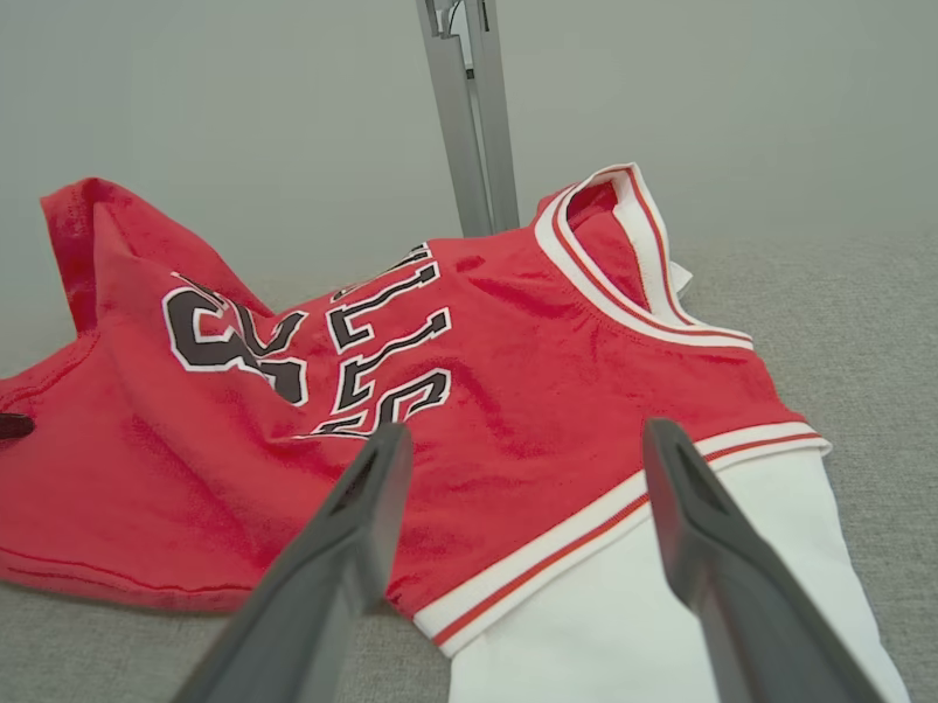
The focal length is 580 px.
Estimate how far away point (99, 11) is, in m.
0.614
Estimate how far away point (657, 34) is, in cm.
56.7
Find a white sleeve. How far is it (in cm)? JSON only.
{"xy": [644, 676], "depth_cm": 17.1}
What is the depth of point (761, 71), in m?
0.574
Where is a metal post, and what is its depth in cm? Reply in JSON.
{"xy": [464, 92], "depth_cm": 62.7}
